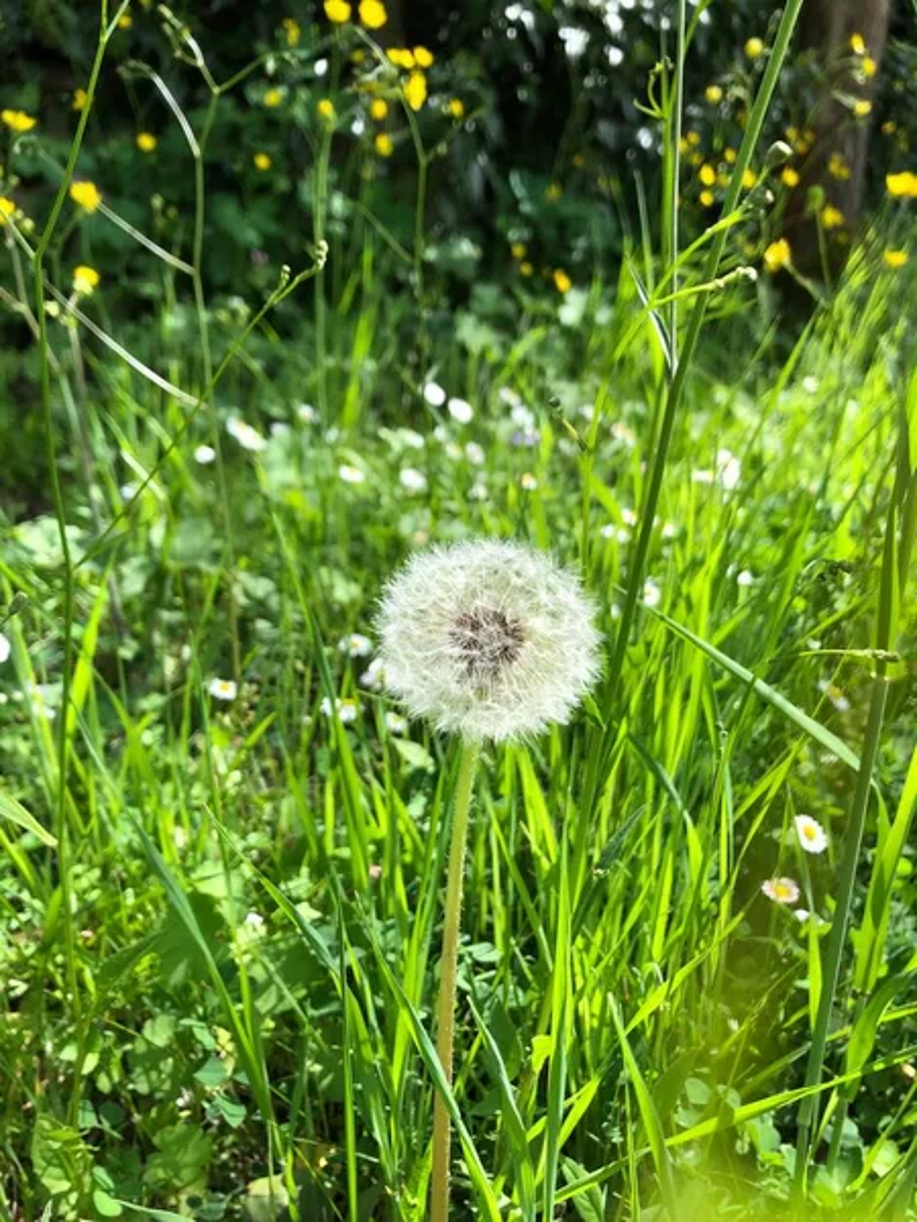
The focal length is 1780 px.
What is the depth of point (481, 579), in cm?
36.6
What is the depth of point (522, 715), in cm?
34.5
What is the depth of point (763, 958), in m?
0.463
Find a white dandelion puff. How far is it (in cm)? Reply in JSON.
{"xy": [488, 640], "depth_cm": 35.5}
